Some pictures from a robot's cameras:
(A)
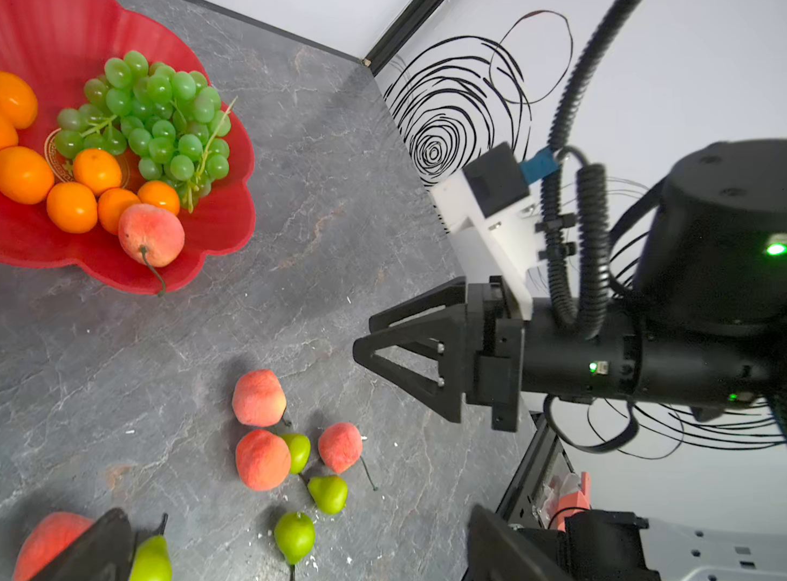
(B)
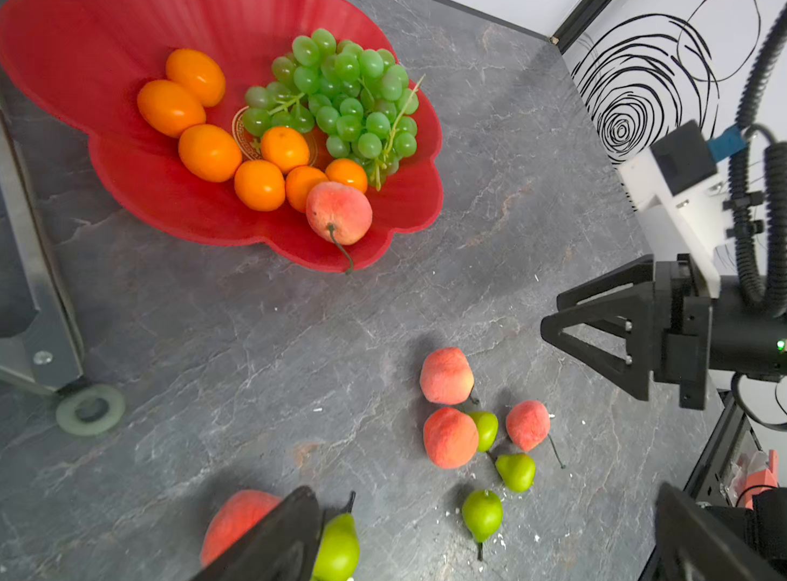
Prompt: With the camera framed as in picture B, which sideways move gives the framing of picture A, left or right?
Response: right

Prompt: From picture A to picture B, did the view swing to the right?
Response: no

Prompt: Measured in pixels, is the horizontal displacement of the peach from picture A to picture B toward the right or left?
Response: right

